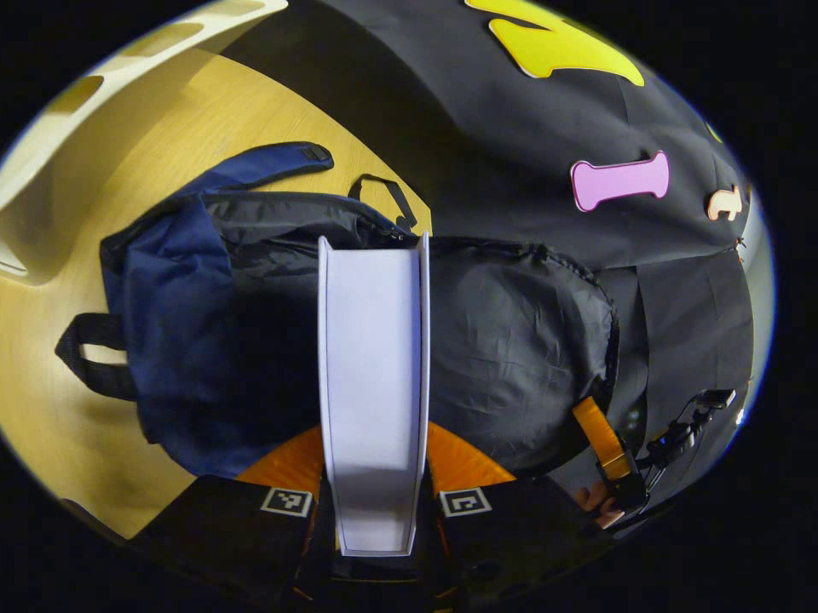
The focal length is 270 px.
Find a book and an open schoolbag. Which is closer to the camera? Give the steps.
Book: at (374, 375), depth ≈ 9.4 cm
Open schoolbag: at (263, 323), depth ≈ 20.5 cm
Comparison: 9.4 < 20.5
Closer: book
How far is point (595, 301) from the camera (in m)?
0.16
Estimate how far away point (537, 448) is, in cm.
17.1
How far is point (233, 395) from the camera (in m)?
0.18
